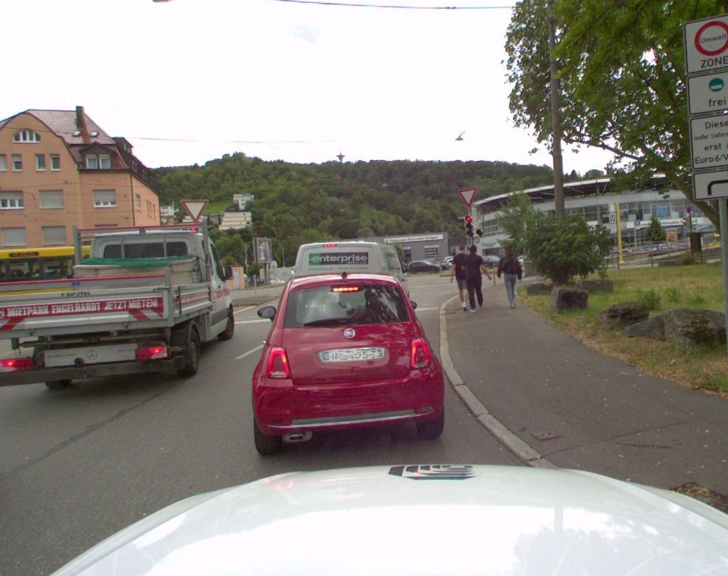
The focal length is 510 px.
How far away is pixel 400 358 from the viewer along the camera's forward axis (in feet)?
14.0

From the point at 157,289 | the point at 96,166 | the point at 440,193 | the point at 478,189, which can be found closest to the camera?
the point at 157,289

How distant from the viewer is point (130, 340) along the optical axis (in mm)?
8302

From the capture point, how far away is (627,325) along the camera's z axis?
7802mm

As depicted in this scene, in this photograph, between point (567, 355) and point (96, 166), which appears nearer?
point (567, 355)

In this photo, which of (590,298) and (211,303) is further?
(590,298)

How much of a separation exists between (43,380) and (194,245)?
11.1ft

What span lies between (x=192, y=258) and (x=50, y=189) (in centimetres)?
4720

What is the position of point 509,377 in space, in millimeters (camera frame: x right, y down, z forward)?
(1832, 1093, 6213)

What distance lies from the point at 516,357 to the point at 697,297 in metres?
5.72

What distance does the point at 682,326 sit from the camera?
6.18 metres

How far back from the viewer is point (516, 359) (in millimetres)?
7160

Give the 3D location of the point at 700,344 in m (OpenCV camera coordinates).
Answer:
(4.24, 0.71, 6.01)

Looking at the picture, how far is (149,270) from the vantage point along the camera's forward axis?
8619mm

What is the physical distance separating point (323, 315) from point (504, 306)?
994cm

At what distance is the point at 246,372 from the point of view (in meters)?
8.00

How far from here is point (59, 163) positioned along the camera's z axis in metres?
48.6

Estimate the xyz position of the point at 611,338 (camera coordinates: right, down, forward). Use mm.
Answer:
(4011, 805, 7887)

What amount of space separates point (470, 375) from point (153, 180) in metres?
62.3

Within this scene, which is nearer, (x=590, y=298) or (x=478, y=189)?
(x=590, y=298)

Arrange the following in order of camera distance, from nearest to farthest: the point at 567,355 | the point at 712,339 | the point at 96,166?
the point at 712,339
the point at 567,355
the point at 96,166

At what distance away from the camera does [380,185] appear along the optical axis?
48.6 meters

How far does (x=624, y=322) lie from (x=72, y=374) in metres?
8.11
